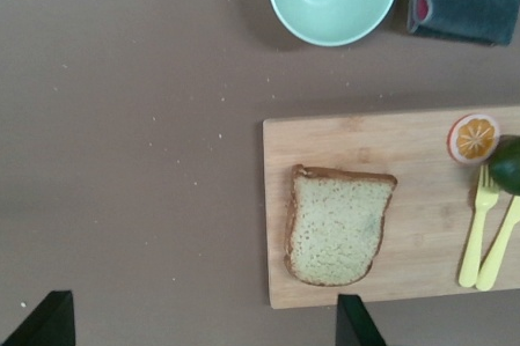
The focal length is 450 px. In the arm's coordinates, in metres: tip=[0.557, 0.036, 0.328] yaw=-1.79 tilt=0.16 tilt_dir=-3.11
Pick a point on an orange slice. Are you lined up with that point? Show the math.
Orange slice: at (474, 134)
Spot straight below the gripper: (213, 114)
Gap right in the image ~ 0.289 m
Gap up in the image ~ -0.026 m
Image right, in the arm's axes = (cos(yaw), sin(yaw)) = (cos(-1.79), sin(-1.79)) = (-0.217, -0.976)
Image up, in the arm's axes = (-sin(yaw), cos(yaw)) = (0.976, -0.217)
Move = gap right * image right + gap up * image up = 0.289 * (-0.217, -0.976) + (-0.026) * (0.976, -0.217) = (-0.088, -0.276) m
New position = tip + move = (0.557, 0.036) + (-0.088, -0.276) = (0.469, -0.240) m
Distance to move = sqrt((-0.088)**2 + (-0.276)**2) = 0.290 m
Lined up (within 0.02 m)? 0.290 >= 0.02, so no
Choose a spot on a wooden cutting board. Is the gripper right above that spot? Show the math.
Wooden cutting board: at (402, 145)
Spot straight below the gripper: (213, 114)
Gap right in the image ~ 0.210 m
Gap up in the image ~ -0.038 m
Image right, in the arm's axes = (cos(yaw), sin(yaw)) = (cos(-1.79), sin(-1.79)) = (-0.217, -0.976)
Image up, in the arm's axes = (-sin(yaw), cos(yaw)) = (0.976, -0.217)
Move = gap right * image right + gap up * image up = 0.210 * (-0.217, -0.976) + (-0.038) * (0.976, -0.217) = (-0.083, -0.197) m
New position = tip + move = (0.557, 0.036) + (-0.083, -0.197) = (0.474, -0.161) m
Distance to move = sqrt((-0.083)**2 + (-0.197)**2) = 0.214 m
Lined up (within 0.02 m)? 0.214 >= 0.02, so no
